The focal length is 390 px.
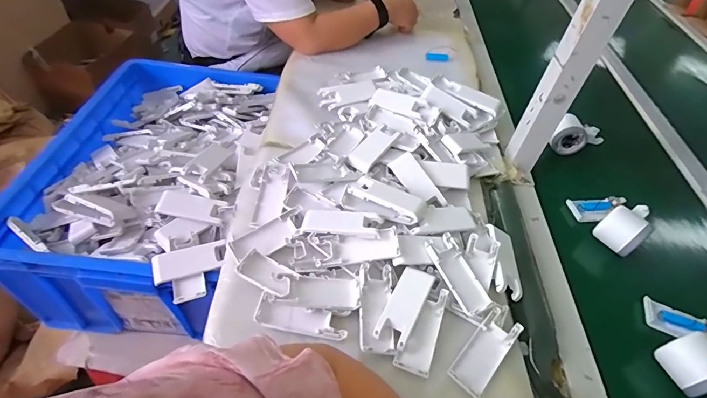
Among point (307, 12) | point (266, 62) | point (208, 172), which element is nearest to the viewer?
point (208, 172)

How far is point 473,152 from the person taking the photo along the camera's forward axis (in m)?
0.621

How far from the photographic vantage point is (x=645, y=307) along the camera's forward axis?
1.658 ft

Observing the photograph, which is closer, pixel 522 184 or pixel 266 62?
pixel 522 184

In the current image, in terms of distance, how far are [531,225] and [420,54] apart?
0.487m

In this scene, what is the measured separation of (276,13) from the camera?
2.650ft

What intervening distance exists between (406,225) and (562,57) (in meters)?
0.307

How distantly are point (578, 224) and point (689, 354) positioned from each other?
219 millimetres

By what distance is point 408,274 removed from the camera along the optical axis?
47.9 cm

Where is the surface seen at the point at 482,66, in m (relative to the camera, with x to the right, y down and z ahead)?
(0.280, -0.288, 0.839)

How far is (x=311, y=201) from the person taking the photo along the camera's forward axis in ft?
1.761

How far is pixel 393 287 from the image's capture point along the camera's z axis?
0.471 meters

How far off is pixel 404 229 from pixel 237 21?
0.680m

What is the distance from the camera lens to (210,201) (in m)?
0.568

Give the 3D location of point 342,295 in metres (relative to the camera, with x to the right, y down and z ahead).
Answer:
(-0.013, 0.114, 0.455)

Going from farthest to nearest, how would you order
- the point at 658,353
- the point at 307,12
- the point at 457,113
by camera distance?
1. the point at 307,12
2. the point at 457,113
3. the point at 658,353

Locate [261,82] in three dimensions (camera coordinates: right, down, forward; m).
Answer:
(-0.202, -0.255, 0.850)

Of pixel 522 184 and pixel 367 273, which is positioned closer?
pixel 367 273

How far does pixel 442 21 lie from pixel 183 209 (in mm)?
826

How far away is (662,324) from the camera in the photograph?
0.486 metres

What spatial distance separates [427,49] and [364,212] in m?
0.541

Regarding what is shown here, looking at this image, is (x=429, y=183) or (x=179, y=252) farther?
(x=429, y=183)

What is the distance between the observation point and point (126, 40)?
1.705m
